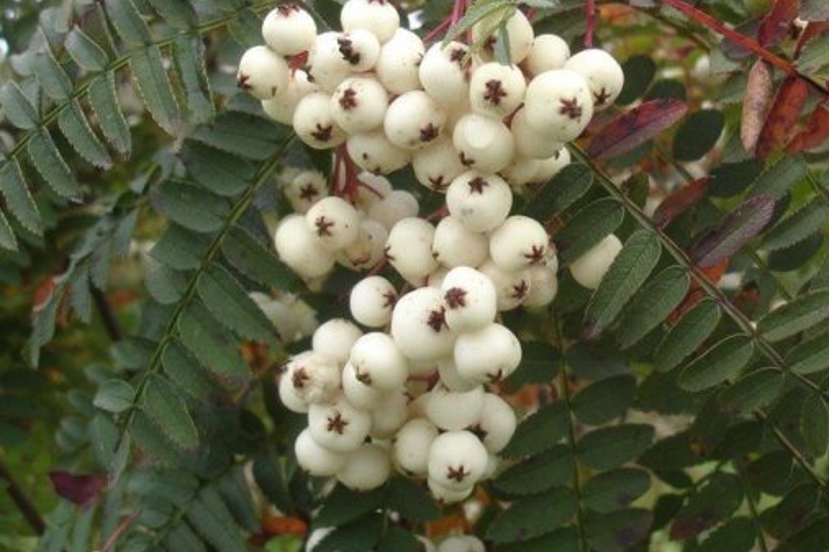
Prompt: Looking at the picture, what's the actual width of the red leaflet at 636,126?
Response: 6 mm.

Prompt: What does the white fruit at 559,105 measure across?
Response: 10 mm.

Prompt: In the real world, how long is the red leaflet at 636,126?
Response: 16 mm.

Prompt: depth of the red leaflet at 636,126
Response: 274 mm.

